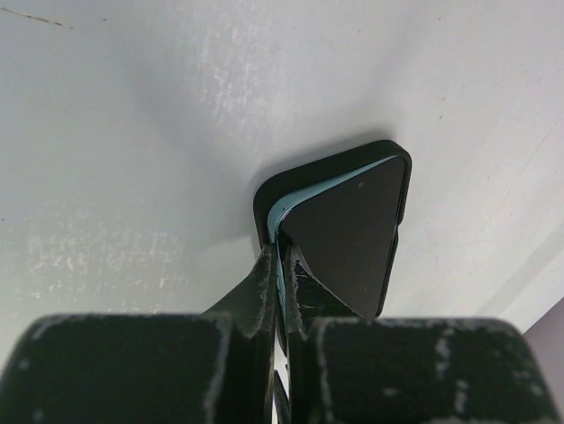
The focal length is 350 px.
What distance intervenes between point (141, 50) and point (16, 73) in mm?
30

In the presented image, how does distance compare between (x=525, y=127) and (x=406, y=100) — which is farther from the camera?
(x=525, y=127)

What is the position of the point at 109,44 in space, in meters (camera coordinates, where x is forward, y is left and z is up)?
(0.092, 0.045, 0.044)

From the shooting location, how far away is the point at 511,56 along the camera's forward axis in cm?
16.0

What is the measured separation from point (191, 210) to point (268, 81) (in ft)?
0.183

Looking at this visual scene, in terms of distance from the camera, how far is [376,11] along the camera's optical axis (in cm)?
11.8

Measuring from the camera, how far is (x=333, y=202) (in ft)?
0.476

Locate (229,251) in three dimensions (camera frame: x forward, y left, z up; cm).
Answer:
(16.0, 2.4, -1.8)

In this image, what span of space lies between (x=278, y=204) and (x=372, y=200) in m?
0.048

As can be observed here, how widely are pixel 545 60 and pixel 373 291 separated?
153 mm

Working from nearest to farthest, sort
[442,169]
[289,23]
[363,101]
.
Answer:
[289,23]
[363,101]
[442,169]

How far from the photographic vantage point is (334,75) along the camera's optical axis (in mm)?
126

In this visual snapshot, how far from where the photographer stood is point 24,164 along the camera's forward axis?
0.331 ft

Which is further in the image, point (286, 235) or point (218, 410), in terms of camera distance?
point (286, 235)

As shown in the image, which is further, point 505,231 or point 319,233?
point 505,231

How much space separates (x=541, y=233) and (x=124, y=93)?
373 mm

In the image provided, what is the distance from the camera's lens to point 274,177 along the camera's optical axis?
0.467 ft

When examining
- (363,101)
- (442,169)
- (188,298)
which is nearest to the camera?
(363,101)

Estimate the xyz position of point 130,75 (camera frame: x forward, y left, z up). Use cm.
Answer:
(9.8, 4.2, 3.8)

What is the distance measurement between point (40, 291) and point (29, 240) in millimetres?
25

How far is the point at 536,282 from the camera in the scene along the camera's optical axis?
43.6cm

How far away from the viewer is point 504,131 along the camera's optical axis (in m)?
0.195

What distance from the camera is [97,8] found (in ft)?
0.283
